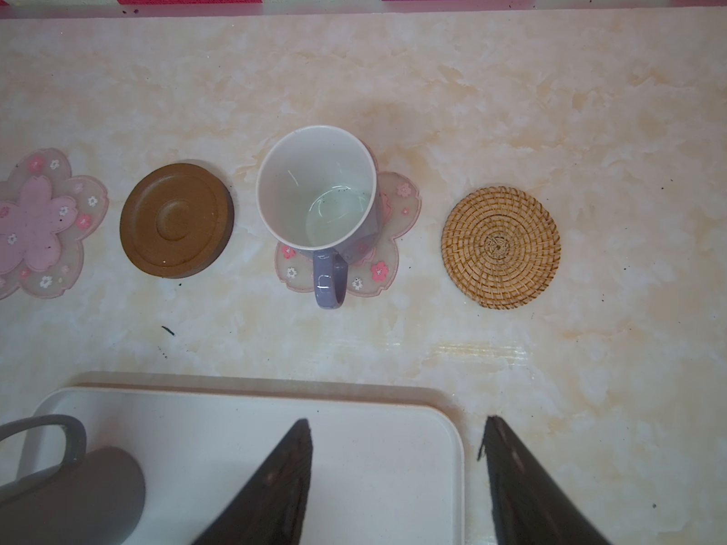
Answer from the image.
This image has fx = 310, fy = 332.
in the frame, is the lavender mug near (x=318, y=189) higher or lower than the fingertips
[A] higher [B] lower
A
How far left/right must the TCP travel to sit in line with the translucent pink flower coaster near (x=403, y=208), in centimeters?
right 0.7 cm
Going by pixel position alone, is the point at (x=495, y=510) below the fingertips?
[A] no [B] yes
B
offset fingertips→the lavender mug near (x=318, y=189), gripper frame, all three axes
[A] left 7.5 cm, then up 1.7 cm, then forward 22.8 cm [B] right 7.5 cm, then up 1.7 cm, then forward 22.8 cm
A
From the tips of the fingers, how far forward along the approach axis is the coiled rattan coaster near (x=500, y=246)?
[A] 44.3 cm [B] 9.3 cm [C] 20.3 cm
C
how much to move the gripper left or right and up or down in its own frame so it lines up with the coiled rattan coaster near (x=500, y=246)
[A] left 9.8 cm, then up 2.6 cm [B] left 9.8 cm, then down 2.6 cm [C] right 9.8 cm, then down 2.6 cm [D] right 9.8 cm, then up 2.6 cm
C
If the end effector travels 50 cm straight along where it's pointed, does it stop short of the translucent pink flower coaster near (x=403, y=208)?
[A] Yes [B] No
B
